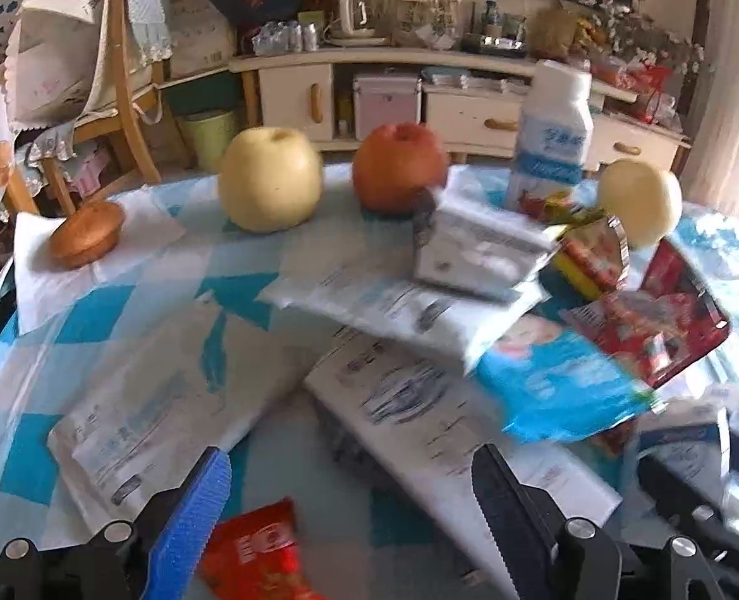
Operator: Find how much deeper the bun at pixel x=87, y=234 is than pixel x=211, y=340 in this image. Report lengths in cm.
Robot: approximately 7.2 cm
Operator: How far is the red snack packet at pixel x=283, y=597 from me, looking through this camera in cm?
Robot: approximately 9.7 cm
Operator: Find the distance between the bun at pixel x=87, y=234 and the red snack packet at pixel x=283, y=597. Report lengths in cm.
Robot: approximately 31.0 cm
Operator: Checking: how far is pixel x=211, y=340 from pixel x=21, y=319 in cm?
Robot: approximately 20.5 cm
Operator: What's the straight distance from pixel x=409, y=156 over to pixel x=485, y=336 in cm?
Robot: approximately 17.2 cm
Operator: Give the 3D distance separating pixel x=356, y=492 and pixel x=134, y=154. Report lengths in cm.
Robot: approximately 134.8 cm
